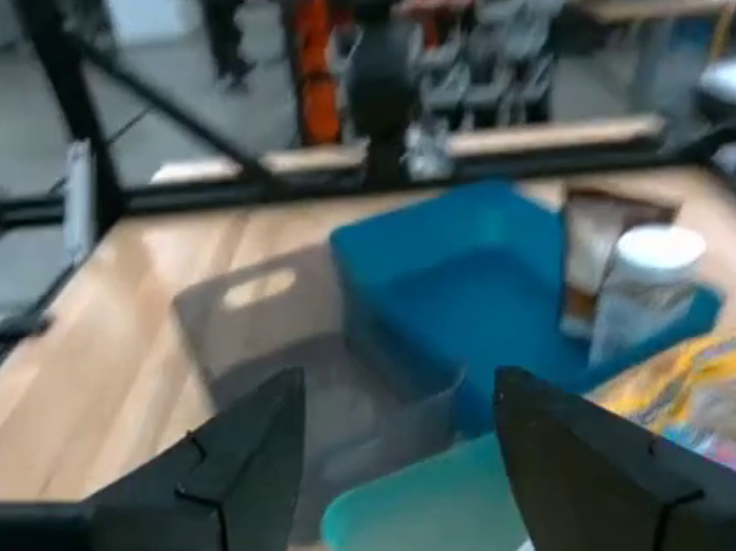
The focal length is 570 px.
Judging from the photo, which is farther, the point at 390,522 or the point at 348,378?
the point at 348,378

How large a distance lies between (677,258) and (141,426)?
0.38 meters

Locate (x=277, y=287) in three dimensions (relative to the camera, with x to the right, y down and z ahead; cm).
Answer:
(-7.5, 1.0, 46.2)

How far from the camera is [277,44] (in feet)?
8.54

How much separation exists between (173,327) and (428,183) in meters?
0.35

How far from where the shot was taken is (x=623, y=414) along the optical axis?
0.857ft

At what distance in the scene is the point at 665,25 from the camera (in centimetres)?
220.9

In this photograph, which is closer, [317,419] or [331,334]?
[317,419]

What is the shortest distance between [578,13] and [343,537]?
222.6cm

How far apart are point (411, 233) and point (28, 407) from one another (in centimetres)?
35.9

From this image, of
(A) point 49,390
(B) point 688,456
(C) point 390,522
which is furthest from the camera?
(A) point 49,390

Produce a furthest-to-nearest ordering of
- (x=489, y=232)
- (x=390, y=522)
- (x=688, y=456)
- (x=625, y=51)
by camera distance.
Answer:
(x=625, y=51) > (x=489, y=232) > (x=390, y=522) > (x=688, y=456)

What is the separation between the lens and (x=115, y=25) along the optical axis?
4531mm

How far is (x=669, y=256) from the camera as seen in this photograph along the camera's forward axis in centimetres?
33.7

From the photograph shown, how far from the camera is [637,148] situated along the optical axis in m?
0.70

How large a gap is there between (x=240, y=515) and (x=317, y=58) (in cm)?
267.1

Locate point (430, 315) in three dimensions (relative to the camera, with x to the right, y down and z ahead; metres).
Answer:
(0.053, 0.035, 0.489)

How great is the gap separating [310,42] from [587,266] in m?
2.35

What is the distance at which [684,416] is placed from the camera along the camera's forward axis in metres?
0.26

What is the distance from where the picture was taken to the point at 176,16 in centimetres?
448.7

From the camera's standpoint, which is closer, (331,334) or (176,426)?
(176,426)

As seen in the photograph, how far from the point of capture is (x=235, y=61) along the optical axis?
12.093ft

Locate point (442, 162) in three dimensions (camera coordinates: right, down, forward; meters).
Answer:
(0.090, -0.137, 0.696)
